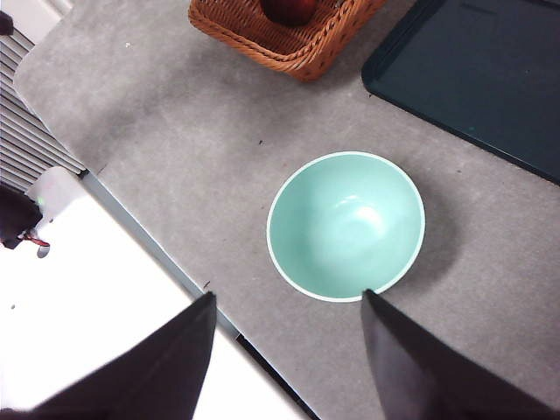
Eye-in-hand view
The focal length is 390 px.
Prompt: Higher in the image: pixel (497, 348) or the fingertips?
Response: The fingertips.

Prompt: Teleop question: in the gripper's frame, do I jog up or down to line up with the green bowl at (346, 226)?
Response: Down.

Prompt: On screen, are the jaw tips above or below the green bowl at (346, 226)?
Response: Below.

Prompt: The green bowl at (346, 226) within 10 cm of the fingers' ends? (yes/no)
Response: No.

